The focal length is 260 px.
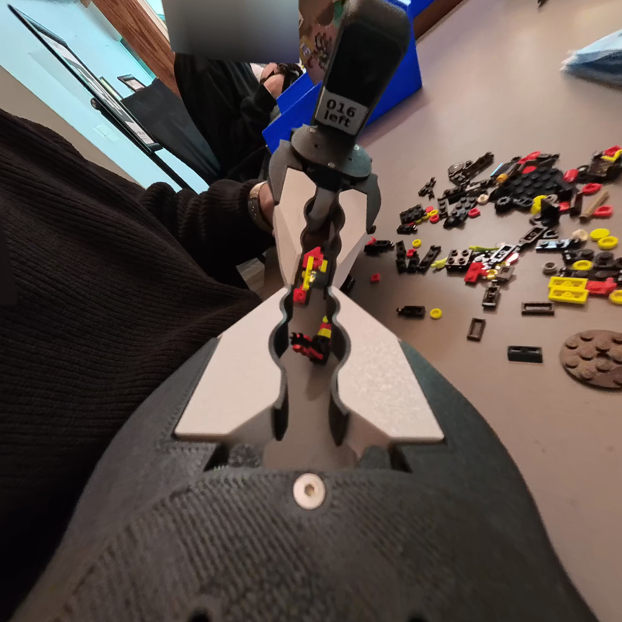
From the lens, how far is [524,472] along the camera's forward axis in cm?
13.1

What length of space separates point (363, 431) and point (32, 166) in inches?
14.65

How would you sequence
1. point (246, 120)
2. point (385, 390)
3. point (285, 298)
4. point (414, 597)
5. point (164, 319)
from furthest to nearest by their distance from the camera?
point (246, 120), point (164, 319), point (285, 298), point (385, 390), point (414, 597)

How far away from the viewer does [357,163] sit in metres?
0.22

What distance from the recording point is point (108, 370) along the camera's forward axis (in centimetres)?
21.2

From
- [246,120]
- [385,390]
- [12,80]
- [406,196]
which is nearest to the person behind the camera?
[385,390]

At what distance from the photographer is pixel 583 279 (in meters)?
0.15

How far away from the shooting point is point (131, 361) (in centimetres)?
22.7

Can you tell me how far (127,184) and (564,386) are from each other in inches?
19.21

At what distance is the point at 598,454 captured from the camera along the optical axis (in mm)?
120

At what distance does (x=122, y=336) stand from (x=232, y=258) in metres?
0.20

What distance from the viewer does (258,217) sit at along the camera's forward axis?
0.33 meters

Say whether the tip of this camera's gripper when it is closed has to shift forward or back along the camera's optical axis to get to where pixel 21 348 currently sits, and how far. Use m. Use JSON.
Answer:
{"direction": "forward", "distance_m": 0.025}

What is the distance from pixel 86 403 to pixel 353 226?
0.775 ft

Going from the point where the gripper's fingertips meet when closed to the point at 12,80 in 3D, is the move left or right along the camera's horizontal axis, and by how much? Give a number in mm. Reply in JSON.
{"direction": "left", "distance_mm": 2789}

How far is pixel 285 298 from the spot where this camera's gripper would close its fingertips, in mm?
36

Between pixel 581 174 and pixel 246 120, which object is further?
pixel 246 120

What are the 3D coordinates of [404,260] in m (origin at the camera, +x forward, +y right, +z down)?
(0.249, 0.089, -0.048)

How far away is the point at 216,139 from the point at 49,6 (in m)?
4.73

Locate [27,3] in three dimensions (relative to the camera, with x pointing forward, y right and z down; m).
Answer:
(2.960, -3.217, -3.485)

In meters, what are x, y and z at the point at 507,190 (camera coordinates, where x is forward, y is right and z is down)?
(0.222, 0.167, -0.103)

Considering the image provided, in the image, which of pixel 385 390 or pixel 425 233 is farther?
pixel 425 233

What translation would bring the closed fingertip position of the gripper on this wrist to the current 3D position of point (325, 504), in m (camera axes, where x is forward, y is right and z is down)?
(-0.104, 0.003, 0.050)

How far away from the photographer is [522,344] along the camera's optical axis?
0.16 metres

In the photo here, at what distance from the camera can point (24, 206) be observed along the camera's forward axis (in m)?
0.23

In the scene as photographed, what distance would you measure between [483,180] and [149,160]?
4491 mm
